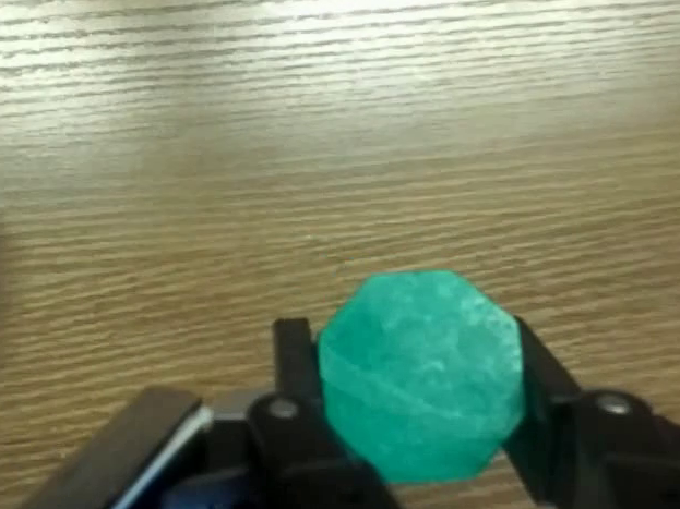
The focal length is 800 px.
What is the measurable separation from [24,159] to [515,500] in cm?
18.3

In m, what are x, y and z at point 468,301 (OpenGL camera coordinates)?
(0.024, -0.009, -0.155)

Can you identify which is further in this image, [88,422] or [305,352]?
[88,422]

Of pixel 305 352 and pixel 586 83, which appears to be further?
pixel 586 83

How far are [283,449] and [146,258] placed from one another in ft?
0.45

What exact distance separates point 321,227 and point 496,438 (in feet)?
0.37

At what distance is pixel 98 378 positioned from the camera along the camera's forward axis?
0.23 meters

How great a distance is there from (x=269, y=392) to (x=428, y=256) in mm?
127

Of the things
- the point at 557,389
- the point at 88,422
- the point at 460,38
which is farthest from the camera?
the point at 460,38

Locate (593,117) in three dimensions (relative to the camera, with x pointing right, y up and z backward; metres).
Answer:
(0.078, 0.043, -0.259)

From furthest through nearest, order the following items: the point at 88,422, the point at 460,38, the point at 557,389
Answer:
the point at 460,38 > the point at 88,422 > the point at 557,389

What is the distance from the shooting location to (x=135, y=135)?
9.45 inches

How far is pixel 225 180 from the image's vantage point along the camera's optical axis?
0.24 m

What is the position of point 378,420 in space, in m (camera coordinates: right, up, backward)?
(0.007, -0.030, -0.146)

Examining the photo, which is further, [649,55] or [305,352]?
[649,55]

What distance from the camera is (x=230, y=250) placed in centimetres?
24.2

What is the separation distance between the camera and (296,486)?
0.10 meters

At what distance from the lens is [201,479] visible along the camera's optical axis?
11.3 centimetres

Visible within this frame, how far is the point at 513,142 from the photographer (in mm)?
256

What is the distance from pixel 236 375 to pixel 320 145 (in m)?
0.07

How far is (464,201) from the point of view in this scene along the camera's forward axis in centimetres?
25.3

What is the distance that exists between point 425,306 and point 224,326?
0.336ft

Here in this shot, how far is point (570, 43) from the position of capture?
0.853ft
